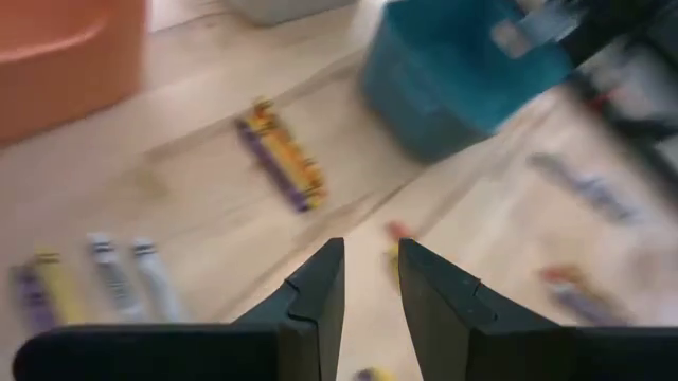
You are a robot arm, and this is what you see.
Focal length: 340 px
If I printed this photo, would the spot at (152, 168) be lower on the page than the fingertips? No.
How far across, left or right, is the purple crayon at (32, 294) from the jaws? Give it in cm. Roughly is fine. Left 17 cm.
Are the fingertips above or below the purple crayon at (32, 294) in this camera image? Above.
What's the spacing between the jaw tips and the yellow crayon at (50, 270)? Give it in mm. 186 mm.
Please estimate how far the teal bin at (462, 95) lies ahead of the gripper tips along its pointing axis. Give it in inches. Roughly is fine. 13 in.
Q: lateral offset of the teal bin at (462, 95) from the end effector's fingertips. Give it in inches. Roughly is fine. Right 5 in.
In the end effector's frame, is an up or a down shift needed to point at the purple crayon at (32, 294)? Down.
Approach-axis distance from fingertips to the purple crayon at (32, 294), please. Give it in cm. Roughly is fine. 5 cm.
